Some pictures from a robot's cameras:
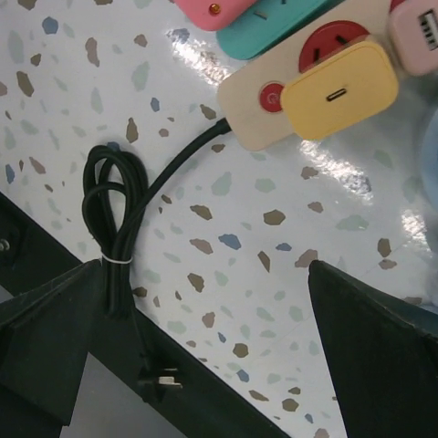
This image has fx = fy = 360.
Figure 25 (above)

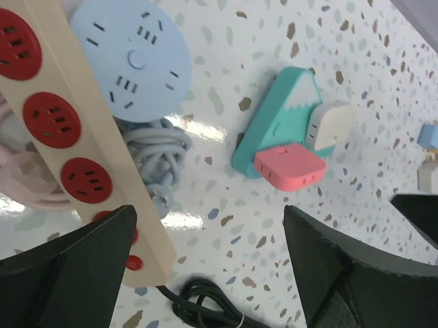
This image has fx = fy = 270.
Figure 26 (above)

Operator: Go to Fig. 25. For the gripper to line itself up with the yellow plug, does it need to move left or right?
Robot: right
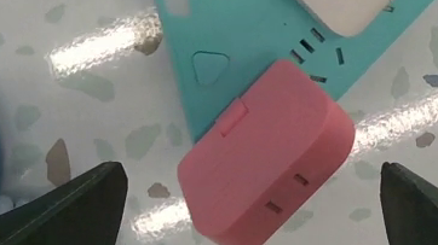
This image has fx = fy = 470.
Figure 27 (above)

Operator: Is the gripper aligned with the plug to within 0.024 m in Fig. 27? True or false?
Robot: true
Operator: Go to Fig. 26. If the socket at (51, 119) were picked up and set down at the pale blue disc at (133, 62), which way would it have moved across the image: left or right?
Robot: right
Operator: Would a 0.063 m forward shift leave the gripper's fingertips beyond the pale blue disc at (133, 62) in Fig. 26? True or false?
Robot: false
